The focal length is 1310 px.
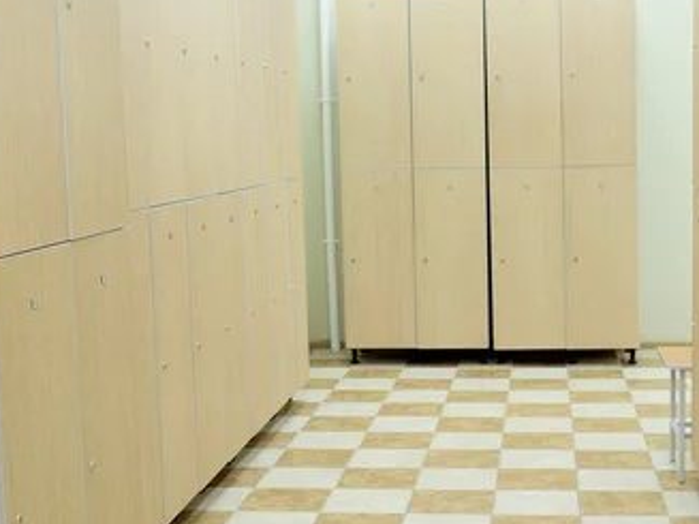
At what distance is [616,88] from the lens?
8228 mm

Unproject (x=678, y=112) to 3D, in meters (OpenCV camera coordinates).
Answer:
(2.20, -1.00, 8.71)

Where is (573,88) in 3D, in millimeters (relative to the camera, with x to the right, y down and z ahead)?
(1423, -1098, 8278)

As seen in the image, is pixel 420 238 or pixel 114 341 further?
pixel 420 238

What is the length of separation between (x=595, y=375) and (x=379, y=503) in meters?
2.96

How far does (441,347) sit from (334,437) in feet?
6.44

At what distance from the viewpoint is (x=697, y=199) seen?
549 cm

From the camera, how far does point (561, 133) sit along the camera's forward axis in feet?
27.3

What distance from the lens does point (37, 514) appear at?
10.1ft

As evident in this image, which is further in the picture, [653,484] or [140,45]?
[653,484]

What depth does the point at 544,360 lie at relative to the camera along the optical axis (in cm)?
863

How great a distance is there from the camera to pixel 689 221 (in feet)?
28.6

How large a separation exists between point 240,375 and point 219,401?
413 millimetres

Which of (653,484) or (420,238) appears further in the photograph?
(420,238)

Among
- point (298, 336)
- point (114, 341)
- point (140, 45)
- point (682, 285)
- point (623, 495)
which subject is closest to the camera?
point (114, 341)

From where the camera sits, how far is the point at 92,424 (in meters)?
3.46

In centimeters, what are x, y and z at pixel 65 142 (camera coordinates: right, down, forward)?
(-70, -29, 326)

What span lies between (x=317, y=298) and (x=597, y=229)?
2.11 m

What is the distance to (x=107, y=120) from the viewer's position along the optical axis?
358 cm

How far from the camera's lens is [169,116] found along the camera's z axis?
504 centimetres

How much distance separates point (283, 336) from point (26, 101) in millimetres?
4102

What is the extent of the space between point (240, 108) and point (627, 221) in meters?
3.17

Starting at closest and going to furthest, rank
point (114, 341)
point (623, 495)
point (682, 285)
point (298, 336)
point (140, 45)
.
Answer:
point (114, 341)
point (140, 45)
point (623, 495)
point (298, 336)
point (682, 285)
